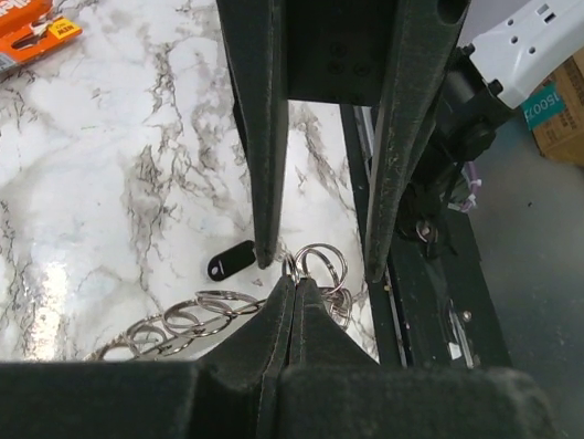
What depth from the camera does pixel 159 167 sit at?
0.380m

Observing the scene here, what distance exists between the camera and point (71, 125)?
0.366m

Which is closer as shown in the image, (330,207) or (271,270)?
(271,270)

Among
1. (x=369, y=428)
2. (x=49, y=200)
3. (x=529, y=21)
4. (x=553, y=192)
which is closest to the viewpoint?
(x=369, y=428)

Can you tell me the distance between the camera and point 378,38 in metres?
0.152

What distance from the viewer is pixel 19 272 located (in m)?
0.291

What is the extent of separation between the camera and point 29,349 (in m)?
0.269

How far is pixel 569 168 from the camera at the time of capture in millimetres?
709

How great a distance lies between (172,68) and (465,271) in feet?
1.237

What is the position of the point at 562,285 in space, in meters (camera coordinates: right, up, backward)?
(0.345, -0.084, -0.526)

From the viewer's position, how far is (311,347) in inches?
3.36

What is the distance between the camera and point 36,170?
0.333m

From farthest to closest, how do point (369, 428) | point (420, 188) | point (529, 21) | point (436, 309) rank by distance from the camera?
1. point (420, 188)
2. point (436, 309)
3. point (529, 21)
4. point (369, 428)

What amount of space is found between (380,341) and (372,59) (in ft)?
0.940

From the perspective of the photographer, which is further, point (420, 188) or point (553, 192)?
point (553, 192)

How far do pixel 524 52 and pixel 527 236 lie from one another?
0.274m

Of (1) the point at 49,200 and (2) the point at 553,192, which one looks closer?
(1) the point at 49,200

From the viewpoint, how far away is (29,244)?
0.992 ft

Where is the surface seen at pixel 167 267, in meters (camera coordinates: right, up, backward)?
(-0.095, -0.036, -0.334)

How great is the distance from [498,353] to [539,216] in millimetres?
262

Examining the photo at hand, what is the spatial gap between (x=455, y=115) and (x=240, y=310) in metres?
0.268

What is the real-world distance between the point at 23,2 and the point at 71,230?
0.213 metres

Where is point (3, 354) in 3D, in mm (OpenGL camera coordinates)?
(-172, -80, -263)
